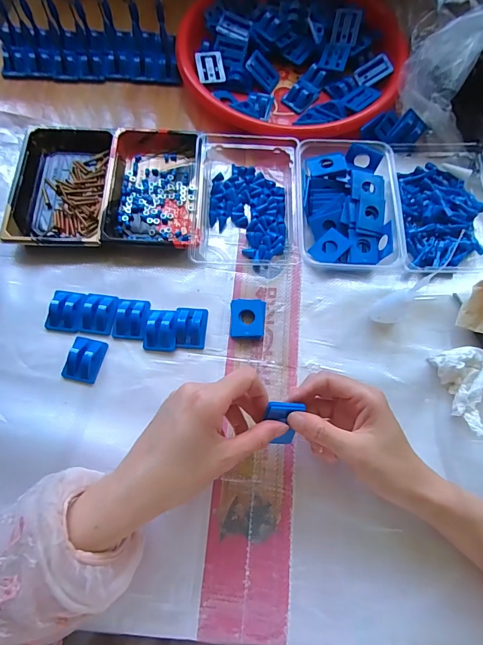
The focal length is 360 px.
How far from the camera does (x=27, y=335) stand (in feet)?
1.276

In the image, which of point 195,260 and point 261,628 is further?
point 195,260

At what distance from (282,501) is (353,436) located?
0.325 feet

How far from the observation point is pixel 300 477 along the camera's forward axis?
1.091 ft

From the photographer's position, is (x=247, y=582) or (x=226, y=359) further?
(x=226, y=359)

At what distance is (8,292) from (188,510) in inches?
11.69

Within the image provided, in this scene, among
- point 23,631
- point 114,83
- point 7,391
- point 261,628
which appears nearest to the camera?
point 23,631

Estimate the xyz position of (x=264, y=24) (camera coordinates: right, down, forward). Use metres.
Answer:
(0.032, -0.401, 0.508)

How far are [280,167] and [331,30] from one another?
0.741 feet

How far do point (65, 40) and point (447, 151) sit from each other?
0.541 m

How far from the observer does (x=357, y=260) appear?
1.328ft

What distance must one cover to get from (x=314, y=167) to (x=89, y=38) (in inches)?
15.09

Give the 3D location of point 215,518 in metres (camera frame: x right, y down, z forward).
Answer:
(-0.024, 0.179, 0.323)

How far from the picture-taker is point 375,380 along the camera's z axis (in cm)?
36.5

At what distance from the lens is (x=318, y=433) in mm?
288

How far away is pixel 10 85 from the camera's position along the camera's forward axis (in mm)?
524

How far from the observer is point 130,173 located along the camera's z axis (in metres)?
0.461

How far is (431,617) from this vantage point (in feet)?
0.952

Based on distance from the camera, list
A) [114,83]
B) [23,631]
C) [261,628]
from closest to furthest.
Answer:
[23,631], [261,628], [114,83]

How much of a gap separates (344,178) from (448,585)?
1.384 ft

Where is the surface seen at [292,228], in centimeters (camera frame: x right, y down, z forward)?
(6.1, -10.8, 42.5)

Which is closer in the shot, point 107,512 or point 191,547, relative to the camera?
point 107,512

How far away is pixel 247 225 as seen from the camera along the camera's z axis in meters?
0.435
